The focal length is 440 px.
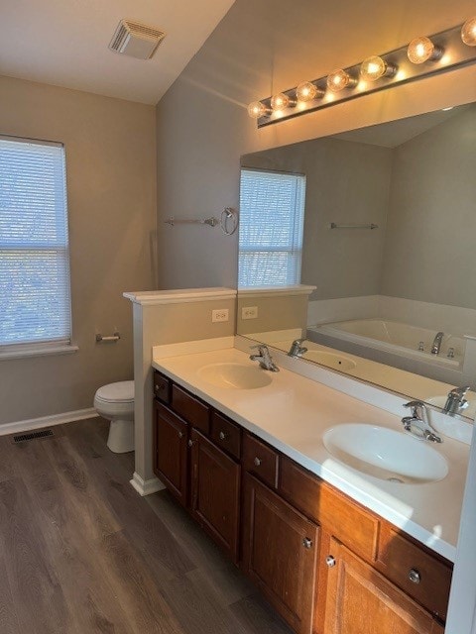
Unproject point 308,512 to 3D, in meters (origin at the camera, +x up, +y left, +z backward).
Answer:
(-0.65, -0.24, -1.47)

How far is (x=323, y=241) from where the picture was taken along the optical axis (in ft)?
7.05

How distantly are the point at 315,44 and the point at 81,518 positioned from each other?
2680 millimetres

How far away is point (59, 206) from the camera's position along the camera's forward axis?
3.31 meters

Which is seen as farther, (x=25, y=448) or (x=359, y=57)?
(x=25, y=448)

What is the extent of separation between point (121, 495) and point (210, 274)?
149 centimetres

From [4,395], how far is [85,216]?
1.49 metres

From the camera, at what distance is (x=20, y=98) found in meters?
3.06

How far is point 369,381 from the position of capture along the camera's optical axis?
6.19 ft

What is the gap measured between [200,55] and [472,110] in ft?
6.71

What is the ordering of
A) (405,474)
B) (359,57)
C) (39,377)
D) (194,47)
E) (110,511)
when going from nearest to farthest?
1. (405,474)
2. (359,57)
3. (110,511)
4. (194,47)
5. (39,377)

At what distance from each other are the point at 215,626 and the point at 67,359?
2.34 metres

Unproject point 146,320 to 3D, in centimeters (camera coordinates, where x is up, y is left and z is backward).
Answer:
(-2, 50, -243)

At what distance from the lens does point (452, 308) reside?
1.61 metres

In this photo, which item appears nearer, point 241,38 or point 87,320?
point 241,38

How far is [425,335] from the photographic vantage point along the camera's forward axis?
1.71m

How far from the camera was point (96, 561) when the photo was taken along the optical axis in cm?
209

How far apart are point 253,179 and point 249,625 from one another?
7.15 ft

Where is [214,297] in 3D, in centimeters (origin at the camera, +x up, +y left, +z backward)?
(12, 14, -266)

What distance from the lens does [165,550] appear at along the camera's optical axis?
2.17 m

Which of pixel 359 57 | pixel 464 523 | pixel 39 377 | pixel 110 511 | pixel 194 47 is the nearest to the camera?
pixel 464 523

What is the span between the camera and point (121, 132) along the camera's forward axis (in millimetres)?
3475

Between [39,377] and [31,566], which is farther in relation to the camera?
[39,377]
